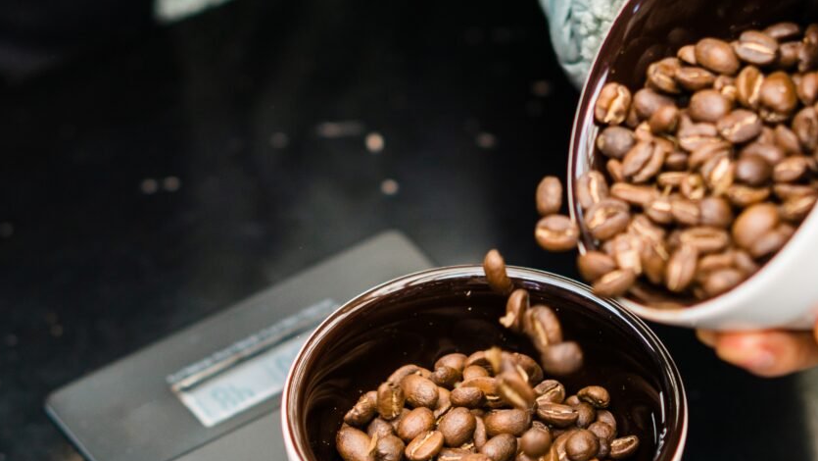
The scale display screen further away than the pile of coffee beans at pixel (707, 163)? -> Yes
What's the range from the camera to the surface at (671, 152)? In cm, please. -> 50.2 cm
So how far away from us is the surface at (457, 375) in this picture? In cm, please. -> 52.2 cm
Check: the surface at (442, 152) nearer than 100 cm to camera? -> Yes
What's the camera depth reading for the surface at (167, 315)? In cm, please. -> 64.9 cm
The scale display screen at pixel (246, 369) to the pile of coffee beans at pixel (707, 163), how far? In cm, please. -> 16.9 cm
